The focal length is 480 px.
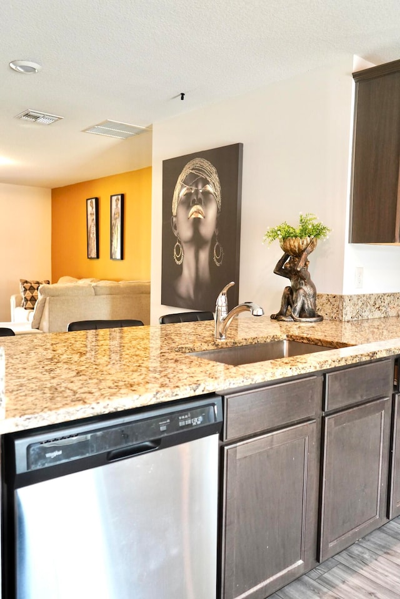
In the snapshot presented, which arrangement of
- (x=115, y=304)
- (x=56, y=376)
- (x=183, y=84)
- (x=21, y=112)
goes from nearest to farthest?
1. (x=56, y=376)
2. (x=183, y=84)
3. (x=21, y=112)
4. (x=115, y=304)

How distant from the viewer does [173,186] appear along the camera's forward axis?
4.06 meters

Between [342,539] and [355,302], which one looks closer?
[342,539]

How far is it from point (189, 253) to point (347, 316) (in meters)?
1.48

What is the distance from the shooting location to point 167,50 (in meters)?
2.72

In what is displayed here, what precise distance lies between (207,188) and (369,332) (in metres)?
1.80

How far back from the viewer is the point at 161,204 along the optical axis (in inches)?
168

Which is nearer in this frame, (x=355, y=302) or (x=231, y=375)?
(x=231, y=375)

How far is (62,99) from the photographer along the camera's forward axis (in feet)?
12.0

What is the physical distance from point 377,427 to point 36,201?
8026mm

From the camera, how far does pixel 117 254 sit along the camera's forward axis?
6934 mm

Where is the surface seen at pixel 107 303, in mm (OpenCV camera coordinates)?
(-1133, 50, 5910)

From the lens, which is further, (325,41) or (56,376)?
(325,41)

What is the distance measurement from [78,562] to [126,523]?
15 centimetres

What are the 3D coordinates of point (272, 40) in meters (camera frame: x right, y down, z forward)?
(0.39, -1.40, 2.60)

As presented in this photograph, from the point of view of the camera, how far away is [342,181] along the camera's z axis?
114 inches

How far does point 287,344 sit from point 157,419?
1304 millimetres

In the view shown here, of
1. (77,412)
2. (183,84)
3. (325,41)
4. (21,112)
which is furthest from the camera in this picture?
(21,112)

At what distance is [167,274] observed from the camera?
4.17 metres

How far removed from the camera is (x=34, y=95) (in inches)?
140

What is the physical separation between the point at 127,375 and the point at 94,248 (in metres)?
6.32

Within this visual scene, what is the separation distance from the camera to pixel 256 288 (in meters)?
3.47

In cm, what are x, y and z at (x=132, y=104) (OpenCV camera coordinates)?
(-51, -150, 371)
